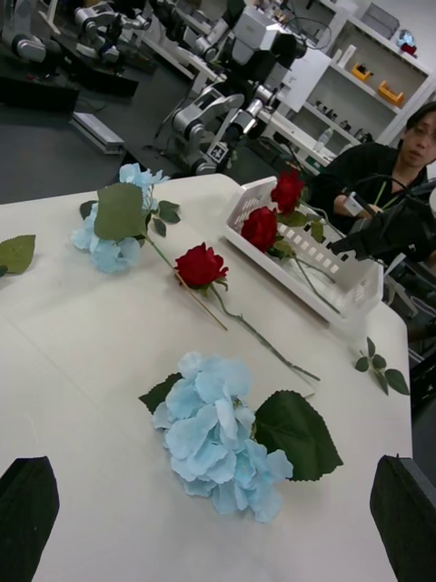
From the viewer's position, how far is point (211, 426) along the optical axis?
0.34m

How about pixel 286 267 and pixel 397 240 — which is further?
pixel 286 267

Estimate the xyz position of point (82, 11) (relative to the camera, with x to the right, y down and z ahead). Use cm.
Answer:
(-116.9, -244.8, 307.8)

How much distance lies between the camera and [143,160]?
2.37 m

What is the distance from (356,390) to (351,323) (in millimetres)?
149

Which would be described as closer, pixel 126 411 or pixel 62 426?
pixel 62 426

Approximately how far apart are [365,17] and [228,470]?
236.67 inches

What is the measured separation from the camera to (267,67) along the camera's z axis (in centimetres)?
204.1

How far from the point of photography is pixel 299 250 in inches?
37.83

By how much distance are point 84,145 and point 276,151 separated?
303.3 centimetres

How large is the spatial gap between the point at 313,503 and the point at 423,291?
13.217 feet

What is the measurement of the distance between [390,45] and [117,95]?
11.815 feet

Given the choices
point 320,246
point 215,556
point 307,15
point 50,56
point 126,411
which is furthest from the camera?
point 307,15

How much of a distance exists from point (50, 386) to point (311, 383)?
0.40 meters

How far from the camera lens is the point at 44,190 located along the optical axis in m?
1.95

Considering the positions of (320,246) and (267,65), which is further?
(267,65)

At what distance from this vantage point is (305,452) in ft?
1.13

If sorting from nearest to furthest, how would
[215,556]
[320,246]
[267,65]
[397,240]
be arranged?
[215,556] → [397,240] → [320,246] → [267,65]

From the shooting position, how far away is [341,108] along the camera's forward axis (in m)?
5.13

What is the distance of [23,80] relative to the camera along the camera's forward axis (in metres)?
2.29

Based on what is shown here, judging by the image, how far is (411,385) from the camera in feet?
3.55

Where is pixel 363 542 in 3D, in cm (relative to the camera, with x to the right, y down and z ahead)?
(17.5, 29.8, 41.8)

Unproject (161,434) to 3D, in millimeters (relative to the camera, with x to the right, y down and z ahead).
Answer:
(-59, 154, 383)
